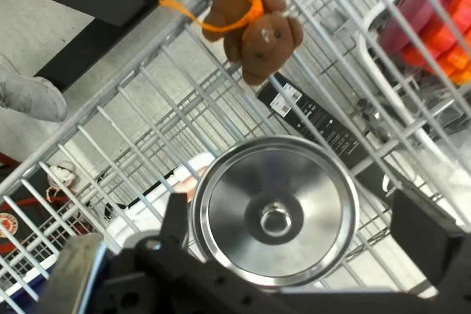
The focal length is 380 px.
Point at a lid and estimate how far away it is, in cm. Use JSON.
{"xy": [244, 186], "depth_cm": 24.7}
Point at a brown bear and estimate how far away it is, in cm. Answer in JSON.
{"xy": [268, 44], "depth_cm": 21.2}
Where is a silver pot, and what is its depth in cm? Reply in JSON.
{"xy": [355, 207], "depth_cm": 23.5}
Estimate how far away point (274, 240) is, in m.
0.26
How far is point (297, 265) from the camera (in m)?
0.25
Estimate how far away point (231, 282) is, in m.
0.09
